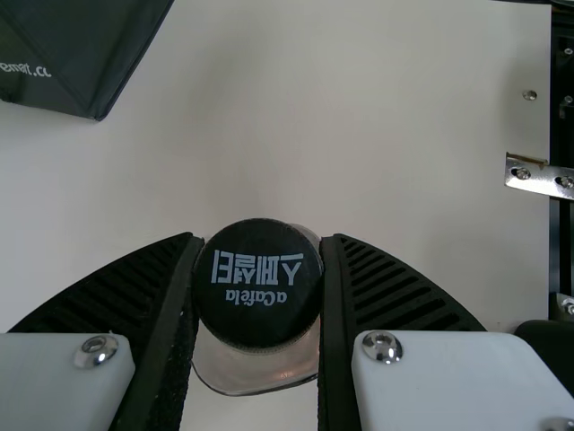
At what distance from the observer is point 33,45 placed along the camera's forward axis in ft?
1.002

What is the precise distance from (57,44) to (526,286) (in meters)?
0.471

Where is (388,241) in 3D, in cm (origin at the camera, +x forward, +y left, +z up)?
(31.4, -9.1, -2.8)

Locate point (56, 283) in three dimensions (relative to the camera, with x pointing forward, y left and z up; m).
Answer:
(0.315, 0.209, -0.066)

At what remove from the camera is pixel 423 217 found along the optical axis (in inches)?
12.63

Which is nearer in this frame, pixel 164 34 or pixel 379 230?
pixel 379 230

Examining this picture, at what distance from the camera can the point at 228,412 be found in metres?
0.266

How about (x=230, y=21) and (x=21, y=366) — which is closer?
(x=21, y=366)

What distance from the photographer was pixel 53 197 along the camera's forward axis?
35.0 cm

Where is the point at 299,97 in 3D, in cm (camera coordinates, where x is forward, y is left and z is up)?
(38.4, -1.3, 12.4)

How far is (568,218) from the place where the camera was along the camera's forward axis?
313 millimetres

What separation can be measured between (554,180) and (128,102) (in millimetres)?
449

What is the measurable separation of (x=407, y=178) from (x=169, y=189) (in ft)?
0.765

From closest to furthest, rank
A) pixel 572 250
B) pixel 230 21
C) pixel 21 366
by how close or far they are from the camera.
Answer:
pixel 21 366 → pixel 572 250 → pixel 230 21

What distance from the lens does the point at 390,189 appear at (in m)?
0.334

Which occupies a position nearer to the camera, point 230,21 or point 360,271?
point 360,271

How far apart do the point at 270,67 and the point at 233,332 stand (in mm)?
366

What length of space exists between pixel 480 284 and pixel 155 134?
347 mm

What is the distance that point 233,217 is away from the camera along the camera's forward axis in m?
0.331

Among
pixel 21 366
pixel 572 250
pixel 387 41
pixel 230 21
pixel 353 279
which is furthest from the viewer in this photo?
pixel 230 21

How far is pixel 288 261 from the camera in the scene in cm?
10.3

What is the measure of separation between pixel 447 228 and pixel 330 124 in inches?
6.11

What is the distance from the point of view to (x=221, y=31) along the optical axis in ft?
1.420
